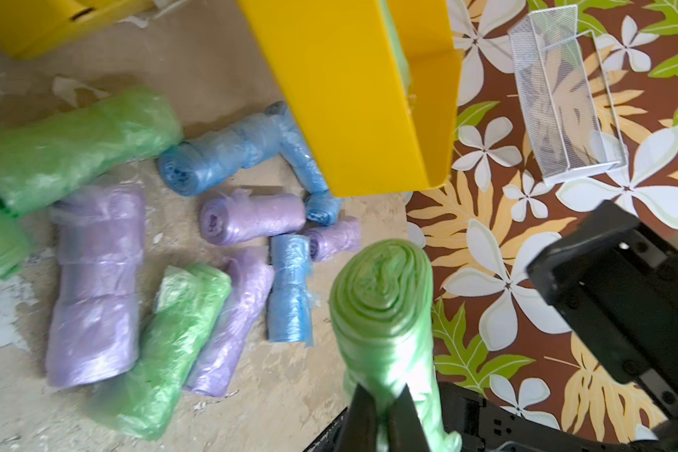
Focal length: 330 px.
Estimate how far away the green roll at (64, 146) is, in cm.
16.5
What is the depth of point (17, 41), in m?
0.169
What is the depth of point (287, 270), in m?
0.327
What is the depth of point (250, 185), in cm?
32.9
